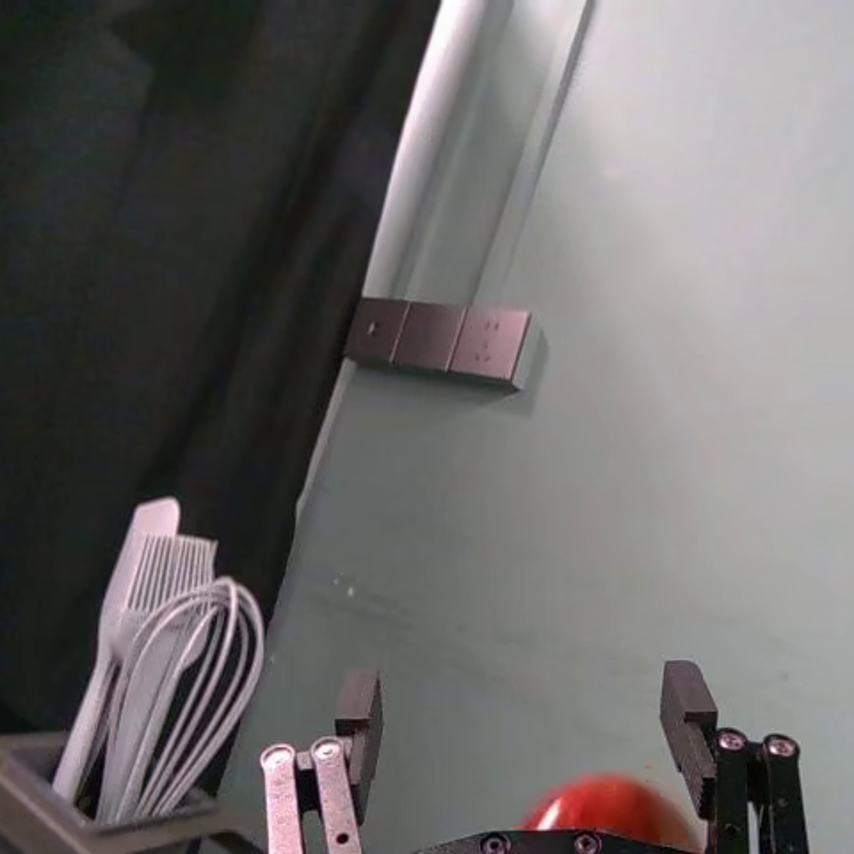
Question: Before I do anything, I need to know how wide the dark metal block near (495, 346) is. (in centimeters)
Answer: ~9.3 cm

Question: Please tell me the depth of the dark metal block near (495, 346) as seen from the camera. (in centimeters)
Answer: ~84.9 cm

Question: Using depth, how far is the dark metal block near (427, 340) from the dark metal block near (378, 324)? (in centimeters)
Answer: ~8.9 cm

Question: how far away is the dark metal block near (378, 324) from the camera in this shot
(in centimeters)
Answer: ~94.5 cm

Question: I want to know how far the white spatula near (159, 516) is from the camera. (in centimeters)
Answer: ~30.1 cm

